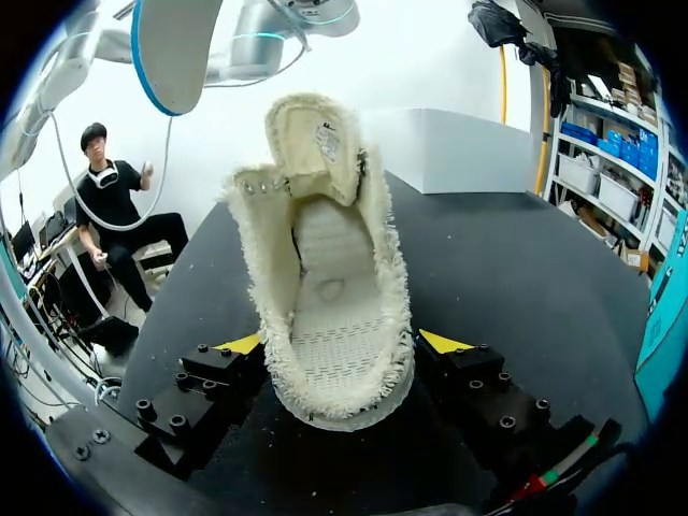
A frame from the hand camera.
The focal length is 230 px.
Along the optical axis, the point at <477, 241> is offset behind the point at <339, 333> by 9.9 cm.
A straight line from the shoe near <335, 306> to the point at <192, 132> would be 158.6 cm long.
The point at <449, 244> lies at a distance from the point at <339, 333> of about 16.0 cm.
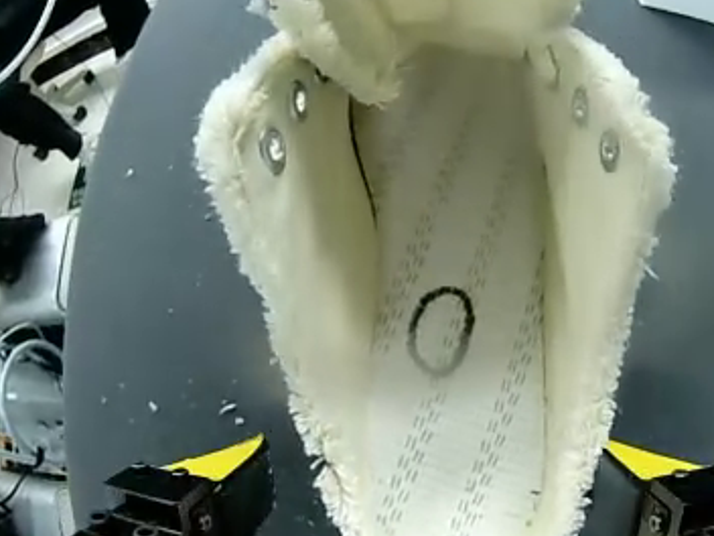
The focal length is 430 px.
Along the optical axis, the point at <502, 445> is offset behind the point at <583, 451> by 4.1 cm.
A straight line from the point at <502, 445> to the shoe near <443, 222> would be 8.5 cm long.
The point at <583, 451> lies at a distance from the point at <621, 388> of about 6.9 cm.
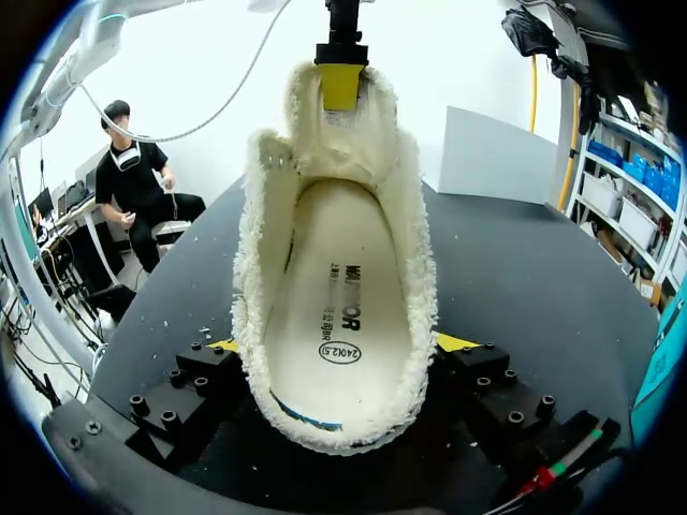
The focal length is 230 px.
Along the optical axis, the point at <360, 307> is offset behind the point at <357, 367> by 2.3 cm.
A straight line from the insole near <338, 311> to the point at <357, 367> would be 2.9 cm long.
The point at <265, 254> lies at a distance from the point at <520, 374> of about 15.5 cm.
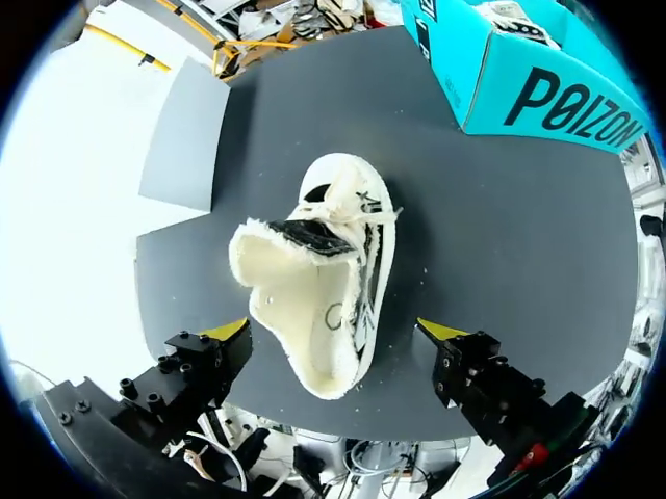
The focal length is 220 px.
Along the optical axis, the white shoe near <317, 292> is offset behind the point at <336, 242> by 8.3 cm.
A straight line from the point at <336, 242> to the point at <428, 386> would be 21.0 cm long.
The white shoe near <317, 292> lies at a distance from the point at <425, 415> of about 21.5 cm.
